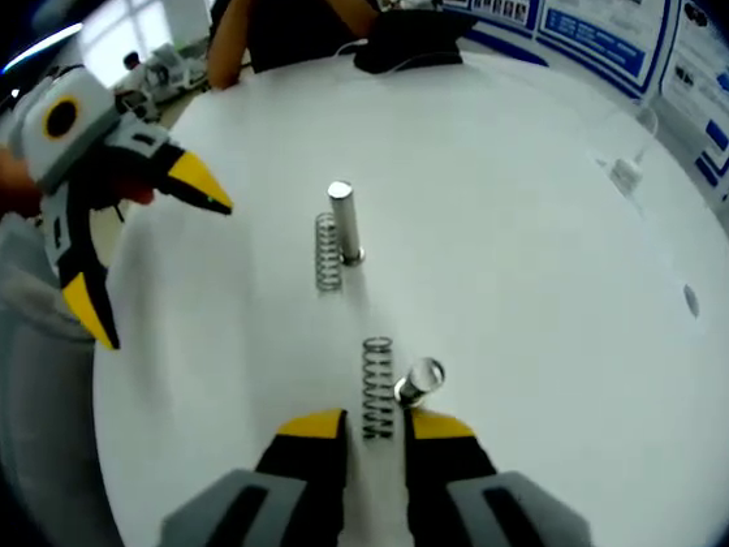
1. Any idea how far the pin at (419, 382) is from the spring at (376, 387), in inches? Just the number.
2.3
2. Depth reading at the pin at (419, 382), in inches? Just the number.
3.1
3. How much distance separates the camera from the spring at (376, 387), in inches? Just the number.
5.2
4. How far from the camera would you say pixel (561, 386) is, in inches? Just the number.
4.7
